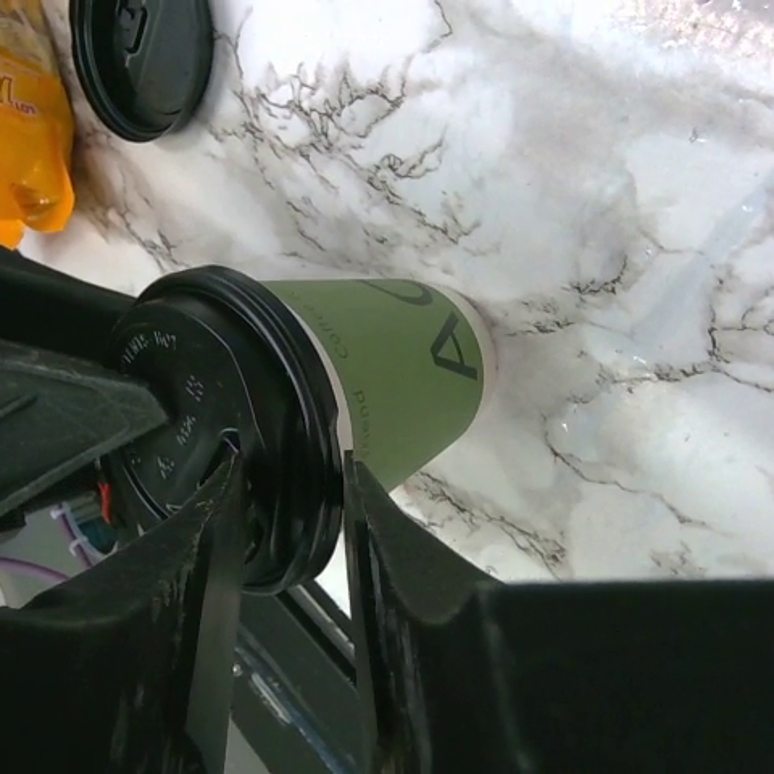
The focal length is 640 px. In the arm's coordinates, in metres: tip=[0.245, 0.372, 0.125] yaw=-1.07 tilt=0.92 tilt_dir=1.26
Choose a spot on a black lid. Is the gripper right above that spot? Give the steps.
Black lid: pixel (144, 52)
Where the gripper would land: (301, 472)
Gap right in the picture ≈ -0.197 m
Gap up in the picture ≈ 0.141 m
Picture right, in the arm's axes = (cos(yaw), sin(yaw)) = (cos(-1.07), sin(-1.07)) = (0.480, -0.877)
Picture up, in the arm's axes = (-sin(yaw), cos(yaw)) = (0.877, 0.480)
Move = gap right × picture right + gap up × picture up = -0.197 × (0.480, -0.877) + 0.141 × (0.877, 0.480) = (0.029, 0.240) m
Target = tip + move = (0.245, 0.372) + (0.029, 0.240) = (0.274, 0.612) m
Length of the move = √(0.029² + 0.240²) = 0.242 m
Lined up (within 0.02 m)? 0.242 ≥ 0.02, so no
